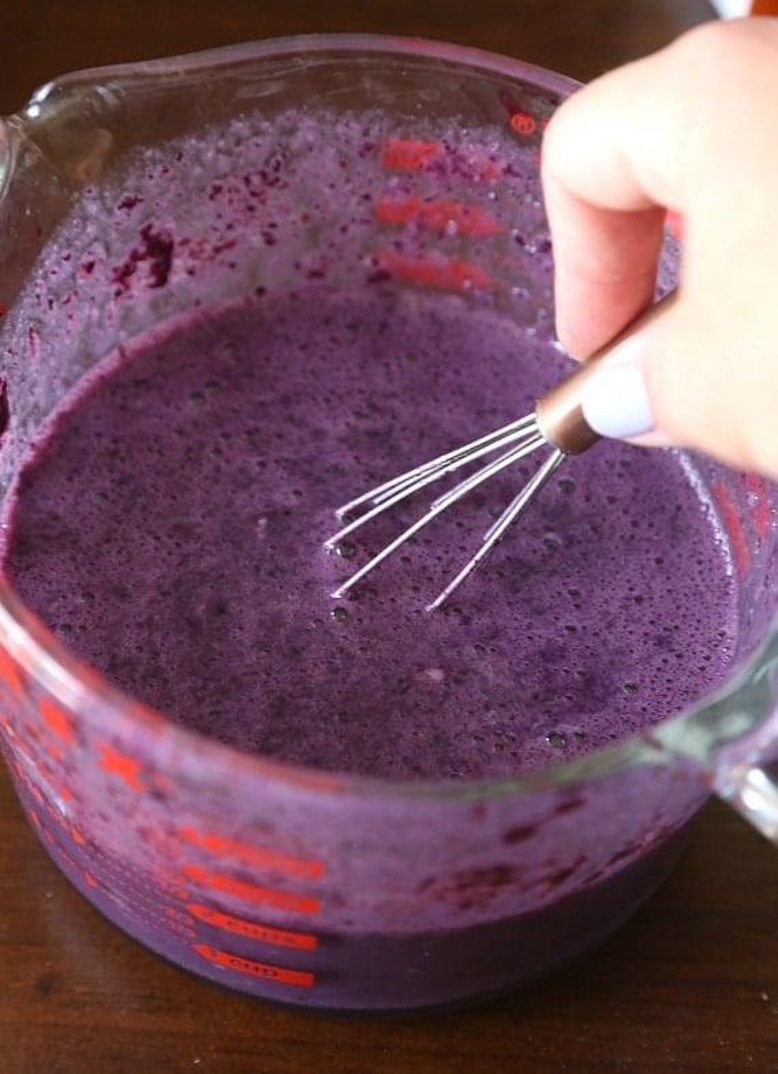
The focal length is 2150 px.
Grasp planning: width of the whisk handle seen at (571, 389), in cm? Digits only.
1.3
